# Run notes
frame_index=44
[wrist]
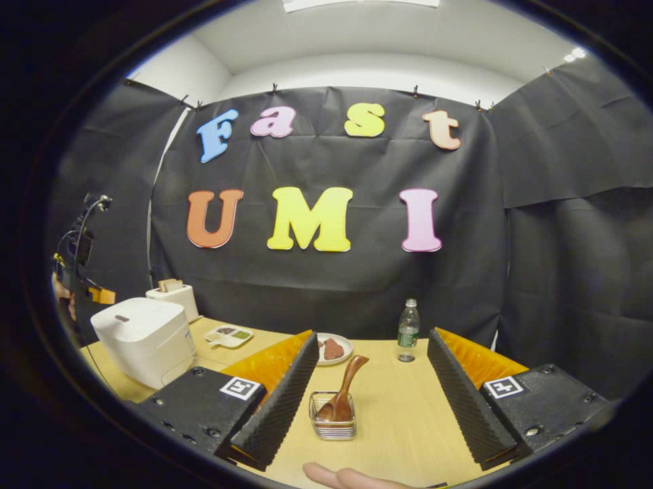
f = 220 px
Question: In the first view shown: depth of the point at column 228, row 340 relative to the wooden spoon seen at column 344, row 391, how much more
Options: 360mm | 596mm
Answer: 360mm

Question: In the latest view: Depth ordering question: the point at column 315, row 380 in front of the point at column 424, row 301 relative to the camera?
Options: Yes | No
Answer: Yes

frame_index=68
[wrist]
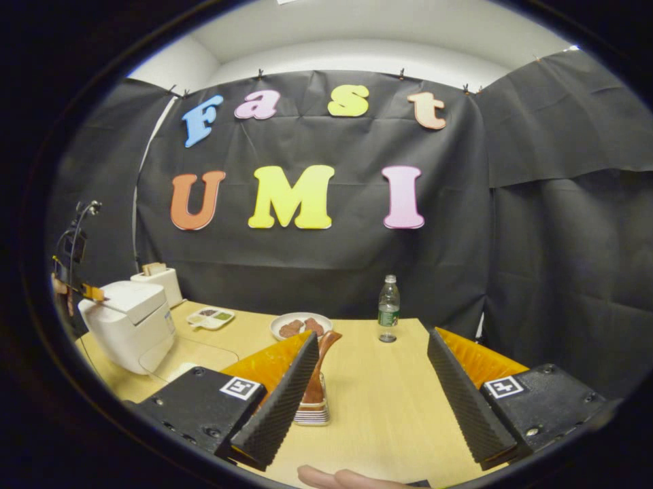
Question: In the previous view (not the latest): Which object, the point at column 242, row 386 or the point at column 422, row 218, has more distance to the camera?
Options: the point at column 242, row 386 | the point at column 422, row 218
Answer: the point at column 422, row 218

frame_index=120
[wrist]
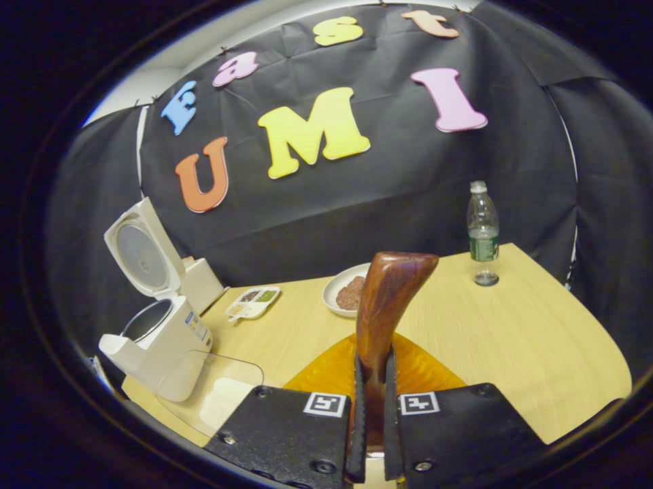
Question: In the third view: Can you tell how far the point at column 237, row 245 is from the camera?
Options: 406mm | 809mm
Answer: 809mm

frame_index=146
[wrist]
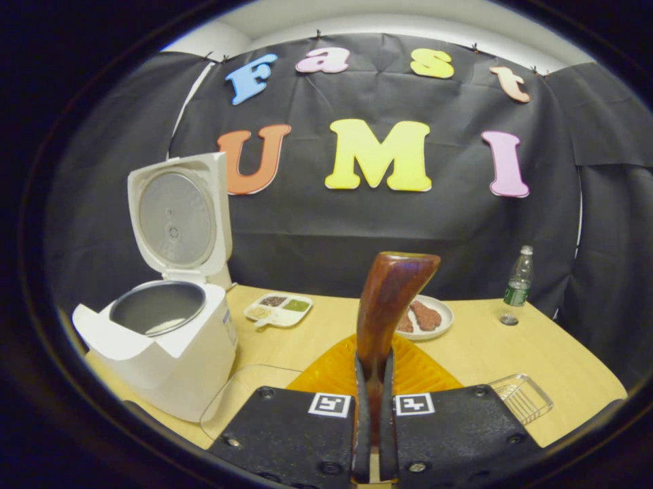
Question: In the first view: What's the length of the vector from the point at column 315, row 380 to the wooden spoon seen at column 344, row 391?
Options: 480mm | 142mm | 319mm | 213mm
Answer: 213mm

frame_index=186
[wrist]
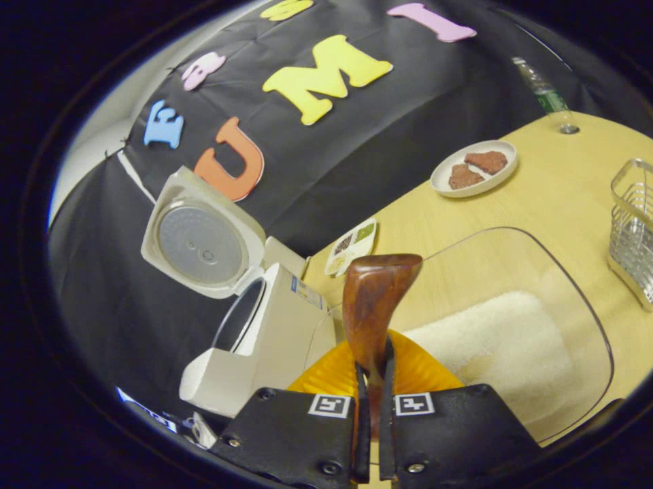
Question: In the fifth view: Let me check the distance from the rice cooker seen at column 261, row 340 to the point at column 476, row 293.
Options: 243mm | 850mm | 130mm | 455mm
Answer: 243mm

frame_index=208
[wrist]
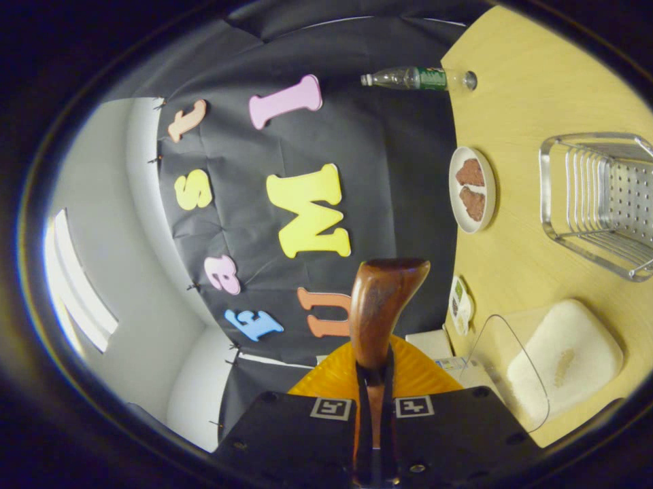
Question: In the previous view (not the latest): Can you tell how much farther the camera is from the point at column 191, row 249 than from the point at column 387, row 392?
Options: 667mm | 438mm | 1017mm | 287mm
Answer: 287mm

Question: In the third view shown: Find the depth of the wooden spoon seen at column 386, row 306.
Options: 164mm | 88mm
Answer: 88mm

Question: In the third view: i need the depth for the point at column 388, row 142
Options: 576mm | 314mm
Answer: 576mm

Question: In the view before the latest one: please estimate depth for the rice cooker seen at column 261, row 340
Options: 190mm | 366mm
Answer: 190mm

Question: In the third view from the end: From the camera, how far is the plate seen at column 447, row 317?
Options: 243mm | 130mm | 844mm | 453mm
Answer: 453mm

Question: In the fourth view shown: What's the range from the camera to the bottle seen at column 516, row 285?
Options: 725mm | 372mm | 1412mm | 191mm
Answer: 372mm

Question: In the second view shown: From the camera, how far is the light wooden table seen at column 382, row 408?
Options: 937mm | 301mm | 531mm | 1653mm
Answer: 301mm

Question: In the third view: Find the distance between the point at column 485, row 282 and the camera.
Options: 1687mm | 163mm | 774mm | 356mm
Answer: 356mm

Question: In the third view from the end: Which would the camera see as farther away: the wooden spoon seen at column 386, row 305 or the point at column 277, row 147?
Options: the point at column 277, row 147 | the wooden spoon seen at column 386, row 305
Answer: the point at column 277, row 147

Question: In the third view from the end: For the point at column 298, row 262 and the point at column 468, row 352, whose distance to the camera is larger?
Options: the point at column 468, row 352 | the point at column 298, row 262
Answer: the point at column 298, row 262

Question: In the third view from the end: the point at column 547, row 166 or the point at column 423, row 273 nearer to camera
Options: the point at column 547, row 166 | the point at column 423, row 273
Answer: the point at column 423, row 273

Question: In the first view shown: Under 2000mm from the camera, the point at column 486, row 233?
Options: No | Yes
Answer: Yes

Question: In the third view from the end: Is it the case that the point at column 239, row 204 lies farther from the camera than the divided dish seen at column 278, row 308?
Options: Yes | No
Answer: Yes

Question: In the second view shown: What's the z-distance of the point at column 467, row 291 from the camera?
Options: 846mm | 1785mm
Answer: 846mm

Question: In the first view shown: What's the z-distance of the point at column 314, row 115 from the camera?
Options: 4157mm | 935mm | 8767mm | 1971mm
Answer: 935mm

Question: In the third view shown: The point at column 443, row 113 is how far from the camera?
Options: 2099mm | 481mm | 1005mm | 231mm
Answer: 481mm

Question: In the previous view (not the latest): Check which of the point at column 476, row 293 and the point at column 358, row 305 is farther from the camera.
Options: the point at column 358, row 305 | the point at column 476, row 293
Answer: the point at column 476, row 293

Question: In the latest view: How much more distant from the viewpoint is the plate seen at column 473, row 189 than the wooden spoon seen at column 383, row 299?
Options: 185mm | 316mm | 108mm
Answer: 316mm

